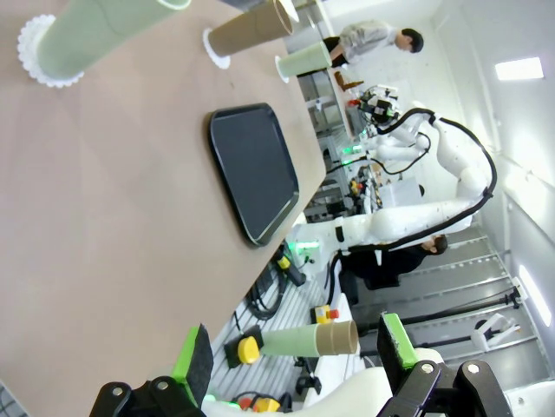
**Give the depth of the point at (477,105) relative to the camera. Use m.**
Looks like 3.6 m.

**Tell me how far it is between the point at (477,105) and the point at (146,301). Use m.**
About 4.7 m apart.

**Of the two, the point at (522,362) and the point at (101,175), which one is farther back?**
The point at (522,362), by depth.

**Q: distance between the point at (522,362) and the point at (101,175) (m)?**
Estimated: 3.5 m.

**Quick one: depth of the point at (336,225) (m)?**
It's about 1.1 m away.

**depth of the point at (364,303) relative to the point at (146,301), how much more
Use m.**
The point at (364,303) is farther by 3.7 m.

